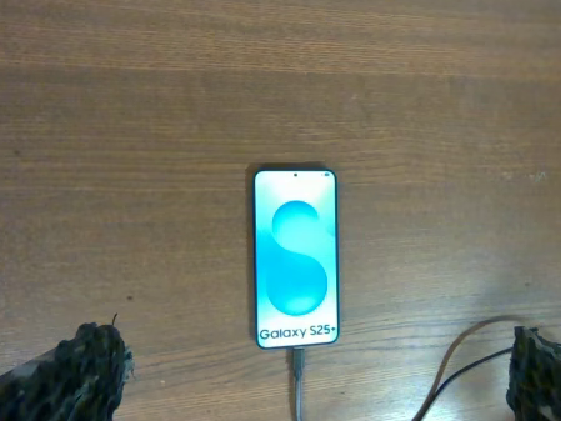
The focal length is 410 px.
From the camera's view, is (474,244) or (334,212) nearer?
(334,212)

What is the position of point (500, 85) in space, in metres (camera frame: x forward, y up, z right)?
(0.401, 0.131, 0.230)

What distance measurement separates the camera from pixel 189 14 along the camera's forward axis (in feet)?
1.189

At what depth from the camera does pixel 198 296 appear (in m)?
0.362

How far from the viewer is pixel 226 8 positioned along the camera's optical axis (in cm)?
36.6

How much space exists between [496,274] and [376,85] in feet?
0.751

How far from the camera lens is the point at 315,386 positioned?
1.229 ft

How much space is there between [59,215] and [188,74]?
0.158 metres

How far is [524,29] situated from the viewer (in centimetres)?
40.5

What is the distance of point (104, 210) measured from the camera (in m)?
0.353

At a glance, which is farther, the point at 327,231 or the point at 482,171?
the point at 482,171

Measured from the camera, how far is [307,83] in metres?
0.375

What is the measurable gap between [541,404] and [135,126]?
34.7 centimetres

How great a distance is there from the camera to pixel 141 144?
357 mm

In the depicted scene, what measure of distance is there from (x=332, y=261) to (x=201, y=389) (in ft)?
0.522

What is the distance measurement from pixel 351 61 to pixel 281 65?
6.8 centimetres

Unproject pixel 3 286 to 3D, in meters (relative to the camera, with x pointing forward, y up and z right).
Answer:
(0.344, -0.060, -0.217)

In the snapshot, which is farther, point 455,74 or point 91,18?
point 455,74

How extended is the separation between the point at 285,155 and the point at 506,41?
0.268 meters

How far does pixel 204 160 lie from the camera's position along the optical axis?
0.364 m

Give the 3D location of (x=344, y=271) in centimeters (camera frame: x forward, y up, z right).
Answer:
(37.8, -5.8, 6.0)
